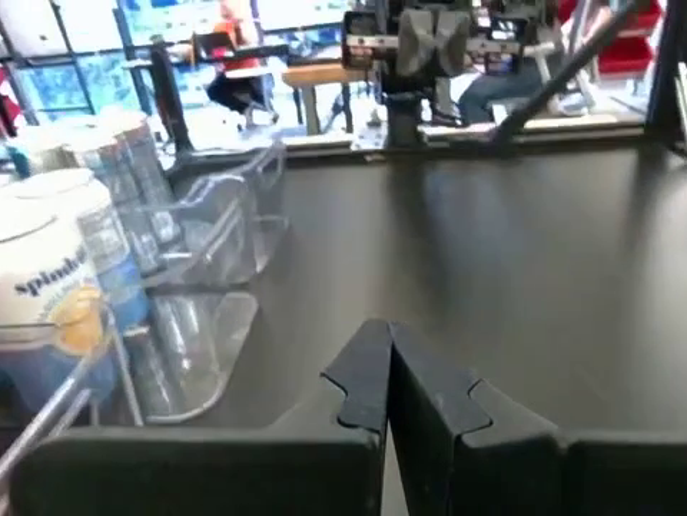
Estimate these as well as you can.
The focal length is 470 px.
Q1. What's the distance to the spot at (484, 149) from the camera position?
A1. 56.0 cm.

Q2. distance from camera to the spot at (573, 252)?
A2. 34.9 cm.

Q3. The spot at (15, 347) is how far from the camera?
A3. 22.1 cm.

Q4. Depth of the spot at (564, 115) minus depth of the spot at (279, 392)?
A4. 35.9 cm.

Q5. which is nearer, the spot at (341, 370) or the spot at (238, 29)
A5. The spot at (341, 370).

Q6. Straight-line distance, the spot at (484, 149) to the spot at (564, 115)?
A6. 16.2 cm.

